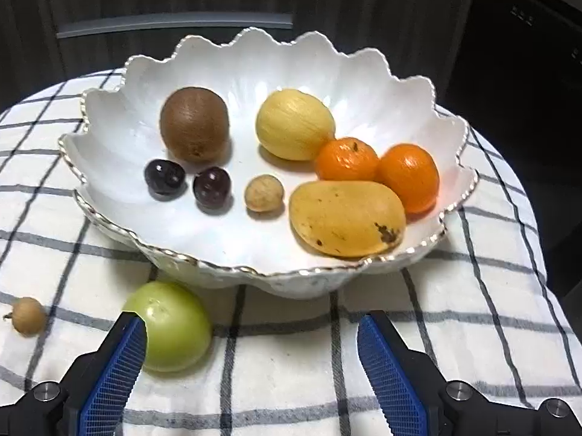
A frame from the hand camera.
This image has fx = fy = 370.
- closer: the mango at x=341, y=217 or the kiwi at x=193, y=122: mango
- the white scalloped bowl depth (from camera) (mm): 238
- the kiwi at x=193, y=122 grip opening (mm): 52
